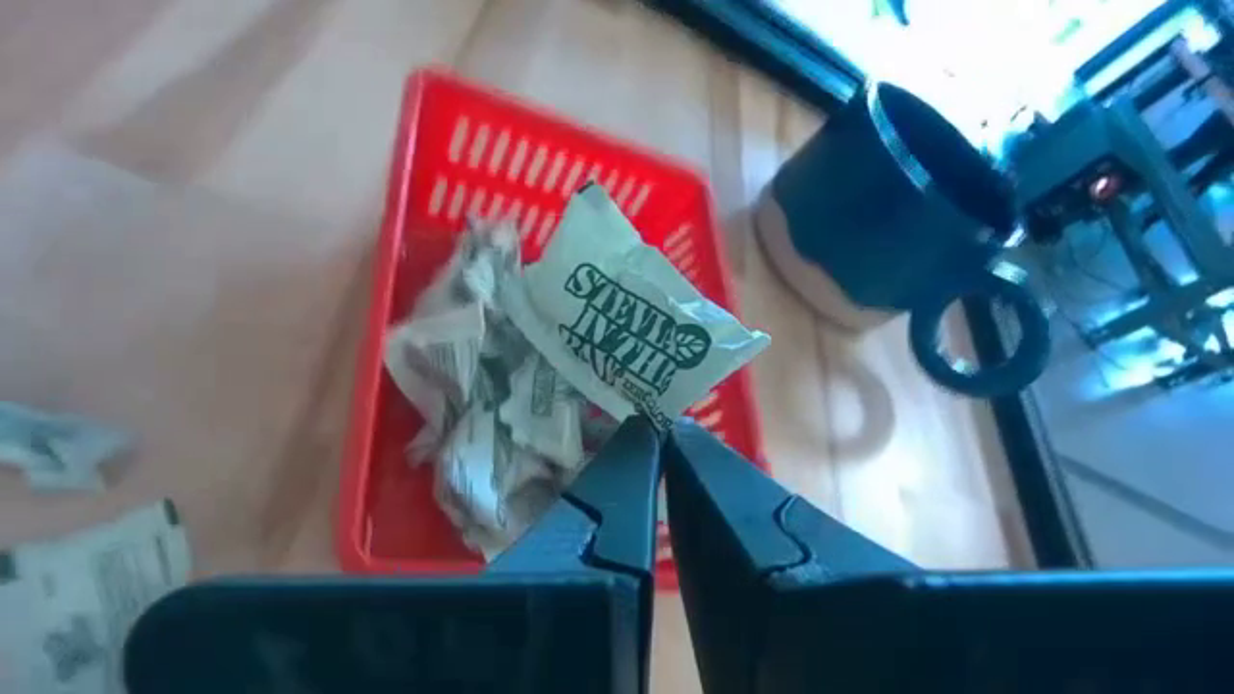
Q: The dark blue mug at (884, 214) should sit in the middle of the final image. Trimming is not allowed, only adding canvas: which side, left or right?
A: right
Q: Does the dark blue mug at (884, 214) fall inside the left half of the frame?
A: no
